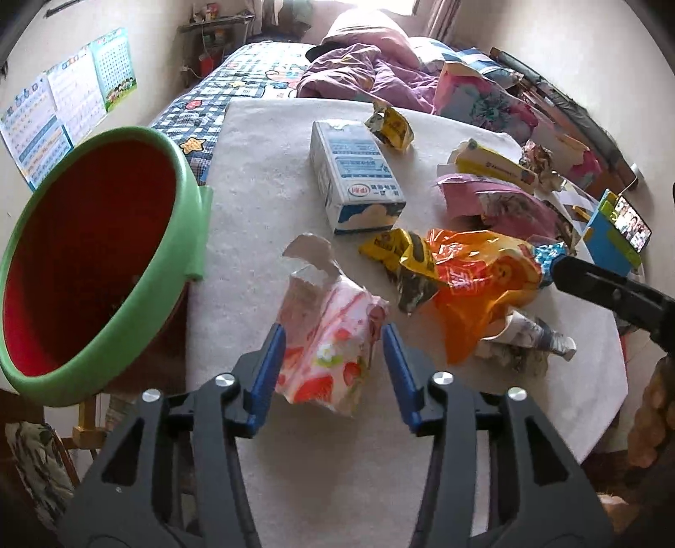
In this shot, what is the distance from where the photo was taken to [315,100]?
30.8 cm

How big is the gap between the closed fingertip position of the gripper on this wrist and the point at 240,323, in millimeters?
64

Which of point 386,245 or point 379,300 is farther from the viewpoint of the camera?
point 386,245

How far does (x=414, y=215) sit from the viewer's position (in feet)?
0.742

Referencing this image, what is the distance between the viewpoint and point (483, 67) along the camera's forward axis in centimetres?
127.6

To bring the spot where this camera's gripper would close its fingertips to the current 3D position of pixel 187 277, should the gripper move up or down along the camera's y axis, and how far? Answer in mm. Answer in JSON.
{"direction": "up", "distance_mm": 27}

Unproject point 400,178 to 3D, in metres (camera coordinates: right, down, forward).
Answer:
(0.067, -0.088, 0.250)

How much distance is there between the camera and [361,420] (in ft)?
0.443

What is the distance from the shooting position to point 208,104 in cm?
85.6

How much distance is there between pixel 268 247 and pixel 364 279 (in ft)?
0.239

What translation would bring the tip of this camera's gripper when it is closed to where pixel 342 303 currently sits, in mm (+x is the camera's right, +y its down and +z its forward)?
(4, -15, 2)

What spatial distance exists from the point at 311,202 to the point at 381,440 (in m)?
0.184

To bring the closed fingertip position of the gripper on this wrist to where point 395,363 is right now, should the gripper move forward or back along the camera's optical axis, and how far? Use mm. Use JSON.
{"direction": "back", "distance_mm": 37}

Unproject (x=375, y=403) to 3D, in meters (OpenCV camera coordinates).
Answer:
(0.025, 0.085, 0.141)

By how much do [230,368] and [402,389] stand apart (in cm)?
10.5

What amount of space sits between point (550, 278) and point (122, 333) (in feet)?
0.922

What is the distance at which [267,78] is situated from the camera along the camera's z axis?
106.5cm

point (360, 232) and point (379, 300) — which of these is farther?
point (360, 232)

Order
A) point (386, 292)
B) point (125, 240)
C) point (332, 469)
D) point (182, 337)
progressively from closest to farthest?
point (332, 469) < point (182, 337) < point (386, 292) < point (125, 240)

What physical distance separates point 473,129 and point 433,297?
0.375 m

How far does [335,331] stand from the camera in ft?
0.399

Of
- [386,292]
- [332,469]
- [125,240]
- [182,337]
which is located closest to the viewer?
[332,469]

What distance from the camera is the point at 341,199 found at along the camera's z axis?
167mm

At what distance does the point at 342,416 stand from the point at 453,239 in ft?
0.506

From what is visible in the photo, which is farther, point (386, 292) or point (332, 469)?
point (386, 292)

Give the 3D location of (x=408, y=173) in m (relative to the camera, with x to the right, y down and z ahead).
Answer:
(0.077, -0.096, 0.256)

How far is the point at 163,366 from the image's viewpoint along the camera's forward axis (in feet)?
0.437
